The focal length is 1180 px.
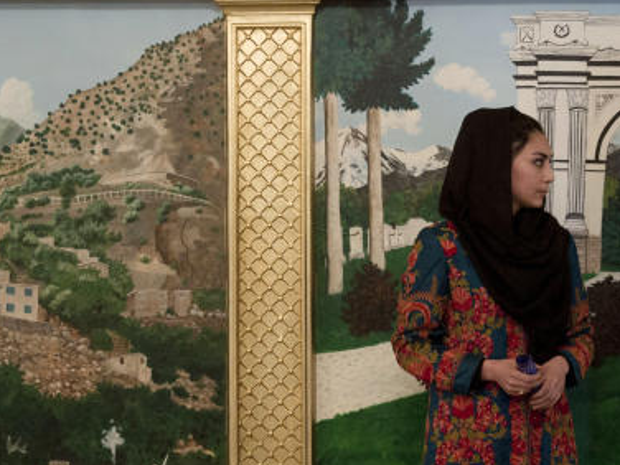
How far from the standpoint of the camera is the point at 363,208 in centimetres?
360

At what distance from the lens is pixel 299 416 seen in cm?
353

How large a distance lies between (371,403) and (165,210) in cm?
86

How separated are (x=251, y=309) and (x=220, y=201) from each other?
0.35 meters

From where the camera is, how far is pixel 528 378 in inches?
116

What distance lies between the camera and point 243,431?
11.6ft

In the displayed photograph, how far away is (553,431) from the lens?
305cm

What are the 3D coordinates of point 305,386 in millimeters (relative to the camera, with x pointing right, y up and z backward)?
(-13, -462, -3520)

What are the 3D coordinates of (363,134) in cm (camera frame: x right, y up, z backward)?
(16, 30, -361)

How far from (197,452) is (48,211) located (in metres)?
0.87

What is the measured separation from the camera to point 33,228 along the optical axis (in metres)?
3.64

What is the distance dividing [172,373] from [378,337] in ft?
2.09

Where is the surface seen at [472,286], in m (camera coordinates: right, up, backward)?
(0.42, -0.14, -3.06)

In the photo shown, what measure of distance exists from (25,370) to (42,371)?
0.17 ft

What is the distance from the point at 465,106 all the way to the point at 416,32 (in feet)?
0.89

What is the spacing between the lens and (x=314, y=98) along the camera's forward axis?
3608mm

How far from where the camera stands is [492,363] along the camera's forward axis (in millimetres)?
2960

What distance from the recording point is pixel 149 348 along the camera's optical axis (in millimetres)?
3596
